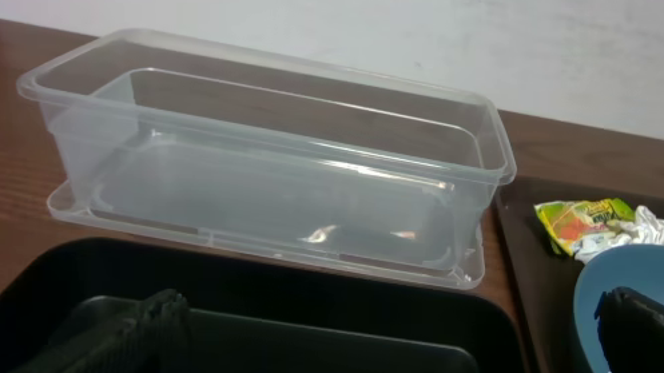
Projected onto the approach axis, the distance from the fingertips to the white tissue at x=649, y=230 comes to 0.24 m.
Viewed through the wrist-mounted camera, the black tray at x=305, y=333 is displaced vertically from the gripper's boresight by 0.14 m down.
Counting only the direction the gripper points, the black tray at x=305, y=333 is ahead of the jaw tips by 0.12 m.
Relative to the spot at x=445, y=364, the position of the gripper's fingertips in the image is higher.
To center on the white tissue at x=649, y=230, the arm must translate right.
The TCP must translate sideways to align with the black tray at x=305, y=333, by 0.05 m left.
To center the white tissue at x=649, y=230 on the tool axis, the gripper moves 0.23 m right and 0.15 m down.
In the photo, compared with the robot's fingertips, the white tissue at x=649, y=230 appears higher.
